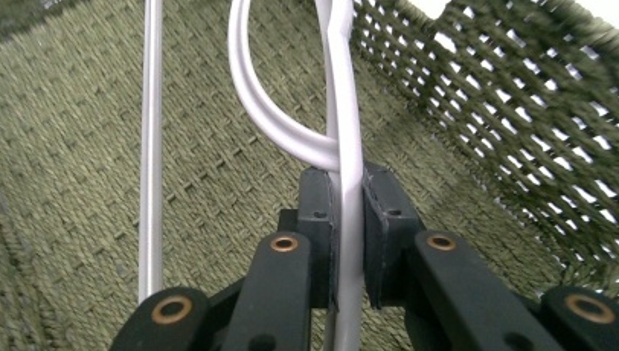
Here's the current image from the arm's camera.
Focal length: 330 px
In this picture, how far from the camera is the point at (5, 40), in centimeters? about 23.8 cm
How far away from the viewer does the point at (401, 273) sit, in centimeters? about 7.8 cm
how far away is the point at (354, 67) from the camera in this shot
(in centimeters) about 23.5 cm
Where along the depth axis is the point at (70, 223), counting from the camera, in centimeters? about 19.8 cm
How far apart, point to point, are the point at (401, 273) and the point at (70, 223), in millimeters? about 205 mm
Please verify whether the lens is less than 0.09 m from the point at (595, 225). no
